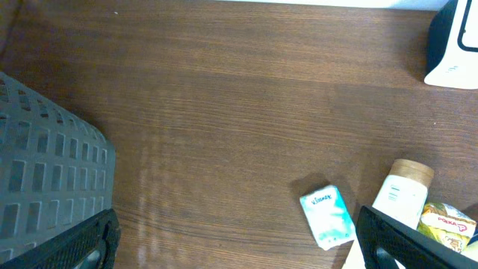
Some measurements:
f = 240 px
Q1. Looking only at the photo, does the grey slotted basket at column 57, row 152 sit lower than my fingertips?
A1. no

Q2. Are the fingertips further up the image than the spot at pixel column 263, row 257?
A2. yes

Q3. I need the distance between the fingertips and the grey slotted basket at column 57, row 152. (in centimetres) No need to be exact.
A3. 26 cm

